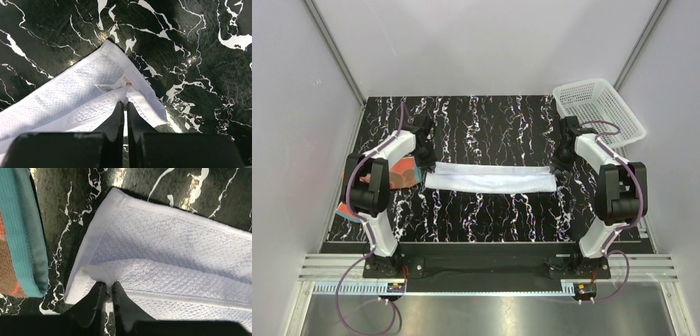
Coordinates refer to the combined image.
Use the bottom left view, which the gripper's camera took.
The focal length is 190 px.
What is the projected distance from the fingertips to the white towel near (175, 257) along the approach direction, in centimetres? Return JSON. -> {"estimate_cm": 3.8}
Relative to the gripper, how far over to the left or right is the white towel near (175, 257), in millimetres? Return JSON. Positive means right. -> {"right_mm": 62}
